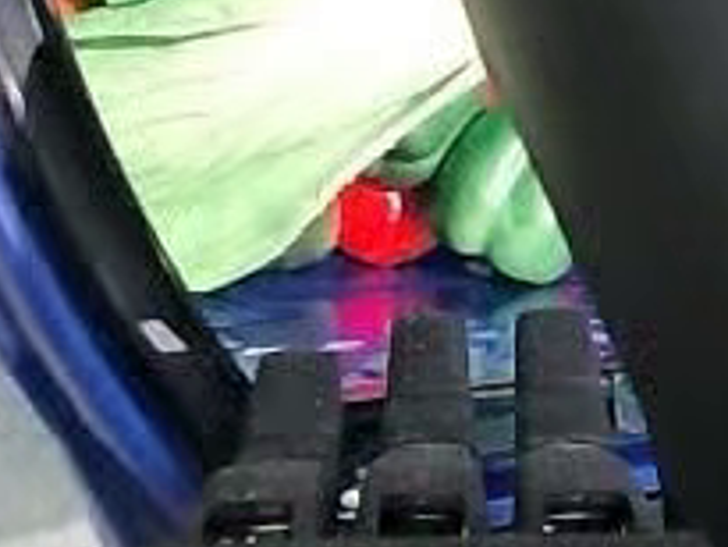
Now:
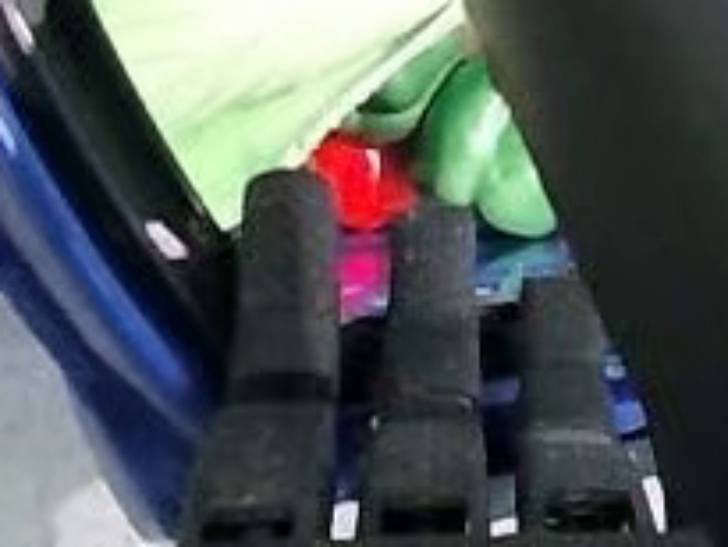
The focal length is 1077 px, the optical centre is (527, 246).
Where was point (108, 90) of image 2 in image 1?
[107, 198]
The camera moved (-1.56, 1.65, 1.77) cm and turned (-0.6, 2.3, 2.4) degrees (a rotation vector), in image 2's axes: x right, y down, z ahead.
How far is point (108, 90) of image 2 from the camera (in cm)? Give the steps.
In image 1: (107, 198)
Lens distortion: small
Without the rotation = (107, 198) rotated by (0.6, -2.3, -2.4) degrees = (54, 205)
Shift in y = 205 - 90 = 115 px
Pixels from centre = 205 - 246 = -41 px
Depth = (focal length · move down - pixels from centre · move ahead) / shift = (1077 · 1.65 - (-41) · 1.77) / 115 = (1777.05 - (-72.57)) / 115 = 1849.62 / 115 = 16.1 cm
